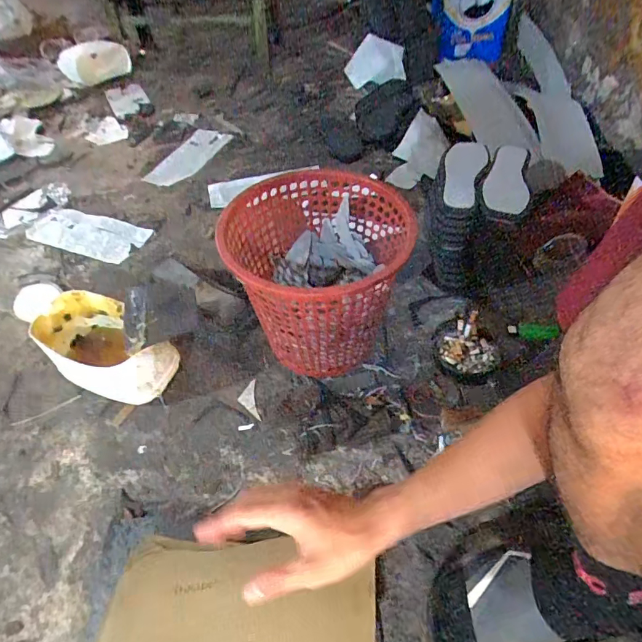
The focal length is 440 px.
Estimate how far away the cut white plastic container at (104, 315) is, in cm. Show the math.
Opposite edges: (49, 304), (161, 396)
Physical span ≈ 23.3 cm
Span in the image = sqrt((161 - 49)^2 + (396 - 304)^2) = 145 px
Depth = focal length * physical span / span in the image = 440 * 23.3 / 145 = 70.7 cm
